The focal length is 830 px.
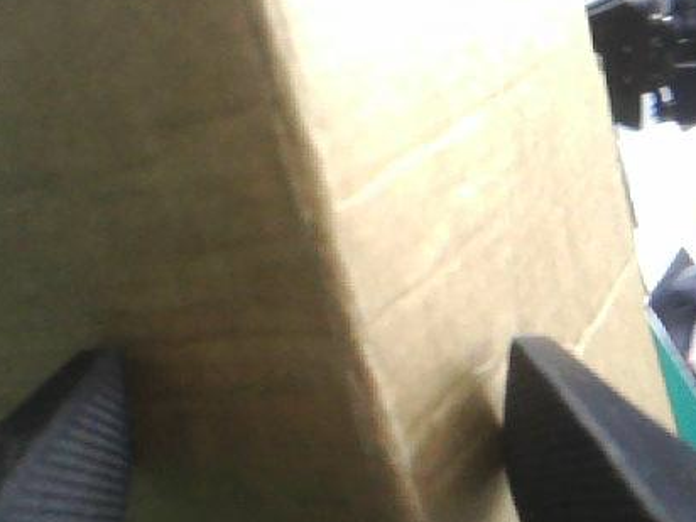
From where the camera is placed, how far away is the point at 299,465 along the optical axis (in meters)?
0.110

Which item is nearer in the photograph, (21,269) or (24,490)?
(24,490)

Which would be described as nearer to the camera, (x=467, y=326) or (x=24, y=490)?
(x=24, y=490)

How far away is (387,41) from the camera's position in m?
0.111

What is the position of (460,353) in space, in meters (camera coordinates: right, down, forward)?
(0.016, 0.013, 0.123)

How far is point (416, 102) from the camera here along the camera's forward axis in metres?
0.117

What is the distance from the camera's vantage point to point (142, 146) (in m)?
0.102

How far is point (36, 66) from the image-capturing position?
104 millimetres

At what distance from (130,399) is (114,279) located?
1.8cm

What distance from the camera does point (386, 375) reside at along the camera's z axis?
10.3 centimetres

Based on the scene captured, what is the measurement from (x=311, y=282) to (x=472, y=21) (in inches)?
2.53

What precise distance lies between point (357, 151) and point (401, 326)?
2.3 cm

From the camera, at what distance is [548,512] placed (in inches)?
4.22

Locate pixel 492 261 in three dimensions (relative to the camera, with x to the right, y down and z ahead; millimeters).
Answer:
(23, 0, 136)

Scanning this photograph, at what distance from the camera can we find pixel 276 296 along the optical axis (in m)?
0.101

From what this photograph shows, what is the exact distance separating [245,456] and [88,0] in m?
0.062

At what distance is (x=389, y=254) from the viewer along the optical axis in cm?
10.6

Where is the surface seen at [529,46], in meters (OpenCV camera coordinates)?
(0.036, -0.042, 0.163)

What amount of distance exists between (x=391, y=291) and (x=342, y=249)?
12 millimetres

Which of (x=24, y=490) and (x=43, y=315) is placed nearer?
(x=24, y=490)

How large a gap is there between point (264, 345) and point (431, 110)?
43mm
